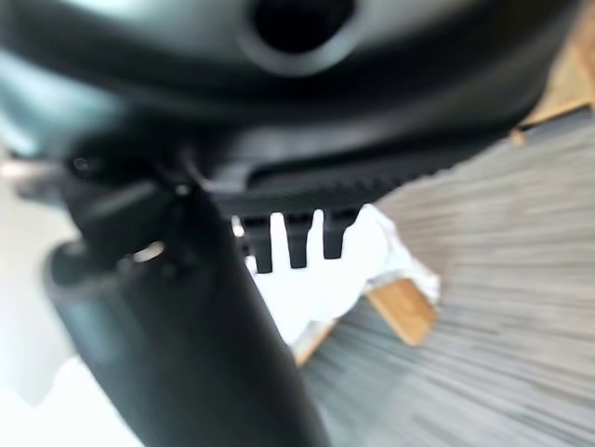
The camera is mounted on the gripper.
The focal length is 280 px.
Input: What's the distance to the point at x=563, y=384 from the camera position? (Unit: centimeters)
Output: 60.6
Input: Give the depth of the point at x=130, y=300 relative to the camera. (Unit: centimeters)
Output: 5.3
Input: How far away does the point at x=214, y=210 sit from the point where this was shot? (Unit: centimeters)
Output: 6.8
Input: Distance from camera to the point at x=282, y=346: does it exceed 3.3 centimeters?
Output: Yes.
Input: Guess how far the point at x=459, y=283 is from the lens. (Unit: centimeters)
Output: 103.3
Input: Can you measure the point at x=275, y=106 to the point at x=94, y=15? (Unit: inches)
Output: 1.1
